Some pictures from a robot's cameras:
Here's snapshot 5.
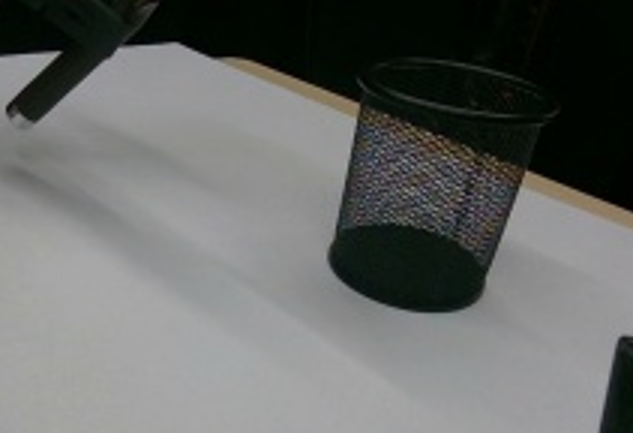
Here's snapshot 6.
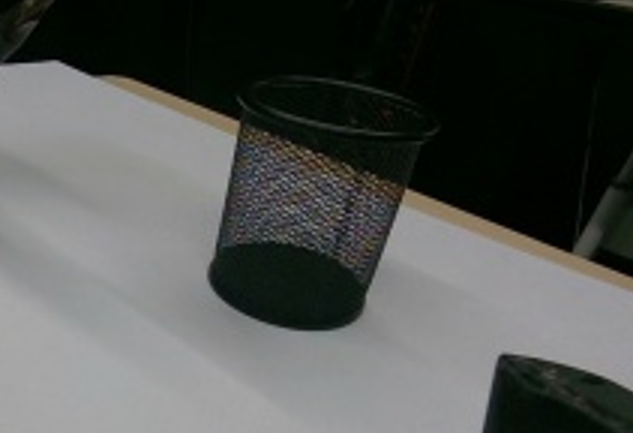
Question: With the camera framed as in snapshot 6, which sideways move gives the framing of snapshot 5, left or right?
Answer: Left.

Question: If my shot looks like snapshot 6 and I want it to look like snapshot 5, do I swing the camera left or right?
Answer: Left.

